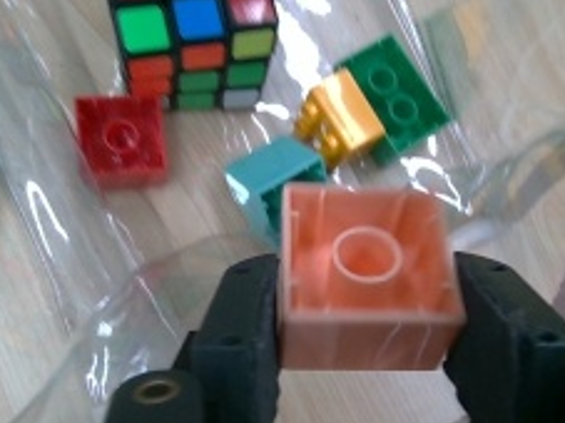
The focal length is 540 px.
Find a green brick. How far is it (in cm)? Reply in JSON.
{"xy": [396, 78], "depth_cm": 23.5}
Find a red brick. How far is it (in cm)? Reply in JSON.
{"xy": [118, 135], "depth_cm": 20.9}
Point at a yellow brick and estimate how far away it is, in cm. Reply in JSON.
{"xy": [342, 115], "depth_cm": 21.8}
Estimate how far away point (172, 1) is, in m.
0.182
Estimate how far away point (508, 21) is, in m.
0.283
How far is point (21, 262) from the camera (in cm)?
21.3
